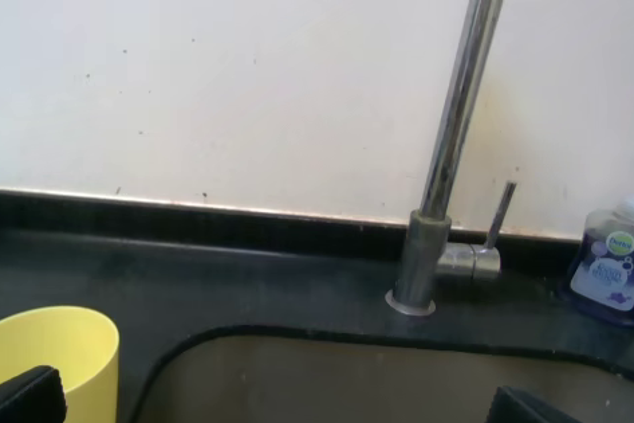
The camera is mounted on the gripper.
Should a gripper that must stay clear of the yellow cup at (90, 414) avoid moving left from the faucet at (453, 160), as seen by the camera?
yes

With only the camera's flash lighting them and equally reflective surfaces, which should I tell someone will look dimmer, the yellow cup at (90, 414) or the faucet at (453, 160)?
the faucet

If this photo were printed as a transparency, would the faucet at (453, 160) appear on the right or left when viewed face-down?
left

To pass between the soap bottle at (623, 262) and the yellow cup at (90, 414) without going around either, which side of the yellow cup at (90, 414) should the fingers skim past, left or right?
right

